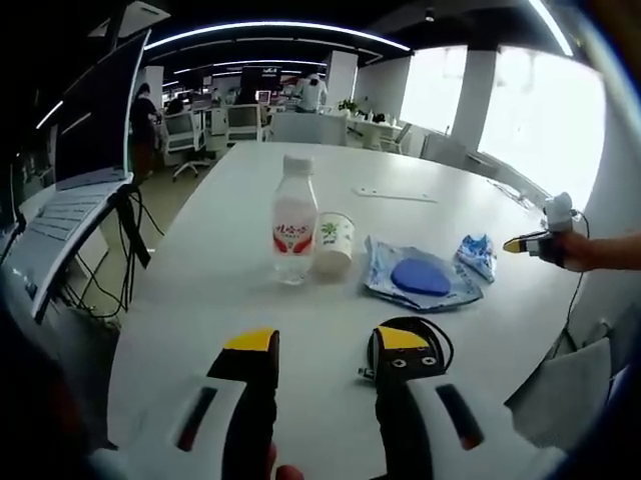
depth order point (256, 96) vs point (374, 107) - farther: point (374, 107)
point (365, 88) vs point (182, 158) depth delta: 9.3 ft
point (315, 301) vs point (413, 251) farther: point (413, 251)
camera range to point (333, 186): 1.9 ft
